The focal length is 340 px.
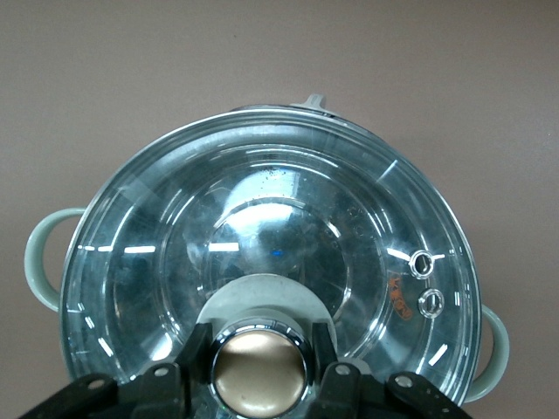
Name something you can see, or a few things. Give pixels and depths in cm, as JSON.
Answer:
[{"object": "round knob", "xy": [259, 377], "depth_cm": 13.2}]

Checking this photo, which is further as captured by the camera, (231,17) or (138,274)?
(231,17)

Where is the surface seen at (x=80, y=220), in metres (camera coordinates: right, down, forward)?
(-0.115, 0.004, 0.192)

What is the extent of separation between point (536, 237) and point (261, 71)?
0.31 m

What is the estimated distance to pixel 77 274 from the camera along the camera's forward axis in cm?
19.5

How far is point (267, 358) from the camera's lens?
132 millimetres

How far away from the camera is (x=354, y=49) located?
1.035 ft

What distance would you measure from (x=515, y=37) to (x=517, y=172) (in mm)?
125

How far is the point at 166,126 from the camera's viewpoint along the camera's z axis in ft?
1.05

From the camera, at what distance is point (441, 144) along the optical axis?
1.057 ft

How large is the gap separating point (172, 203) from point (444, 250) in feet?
0.54

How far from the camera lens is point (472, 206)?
32.7 cm

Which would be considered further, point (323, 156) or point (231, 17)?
point (231, 17)

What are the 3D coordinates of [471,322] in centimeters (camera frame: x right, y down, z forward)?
(10.5, 6.1, 18.7)

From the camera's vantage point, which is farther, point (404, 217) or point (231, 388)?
point (404, 217)

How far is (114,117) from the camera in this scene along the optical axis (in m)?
0.32

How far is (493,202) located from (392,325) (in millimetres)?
203

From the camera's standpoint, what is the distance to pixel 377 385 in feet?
0.37
